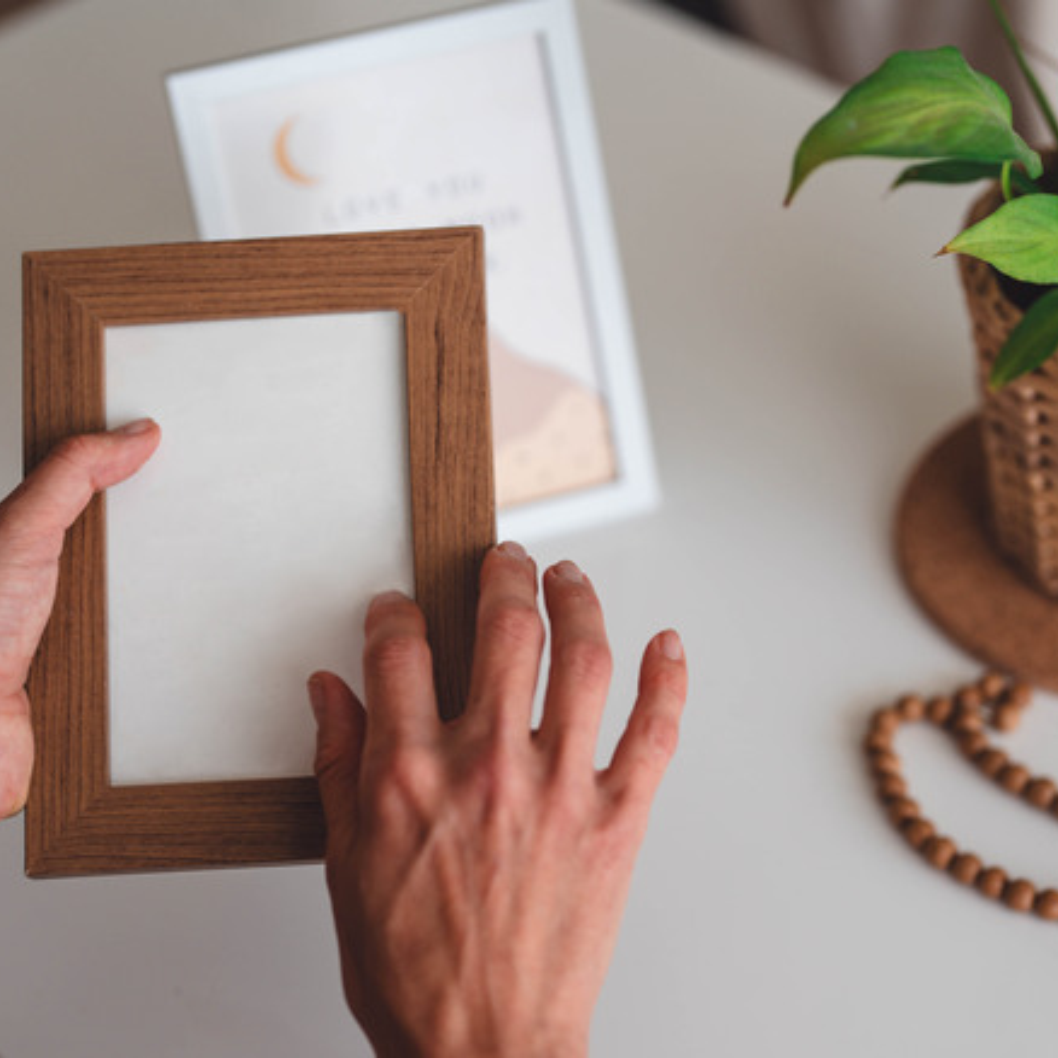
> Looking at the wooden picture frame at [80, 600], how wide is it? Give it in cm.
14.9 centimetres
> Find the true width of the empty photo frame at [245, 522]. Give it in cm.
14.8 centimetres
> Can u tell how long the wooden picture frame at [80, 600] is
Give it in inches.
8.4 inches
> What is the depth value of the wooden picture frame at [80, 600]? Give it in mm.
726 millimetres
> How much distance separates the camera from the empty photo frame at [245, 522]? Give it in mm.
732 millimetres
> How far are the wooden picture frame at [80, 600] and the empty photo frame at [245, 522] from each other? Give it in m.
0.056 metres
